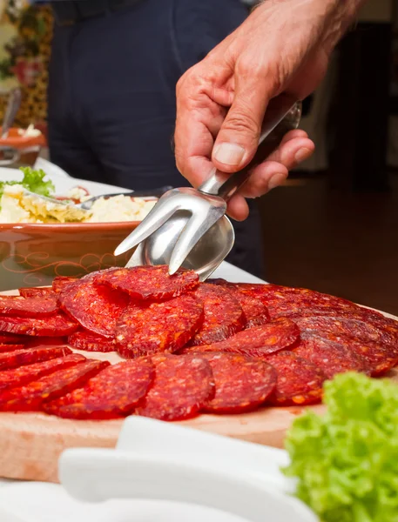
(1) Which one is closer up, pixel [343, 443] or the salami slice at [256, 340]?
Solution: Pixel [343, 443]
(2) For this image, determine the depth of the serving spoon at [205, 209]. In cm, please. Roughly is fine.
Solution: 86 cm
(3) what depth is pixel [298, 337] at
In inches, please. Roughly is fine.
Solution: 30 in
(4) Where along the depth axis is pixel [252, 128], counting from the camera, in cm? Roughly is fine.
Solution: 92 cm
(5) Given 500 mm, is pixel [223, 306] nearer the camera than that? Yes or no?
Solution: No
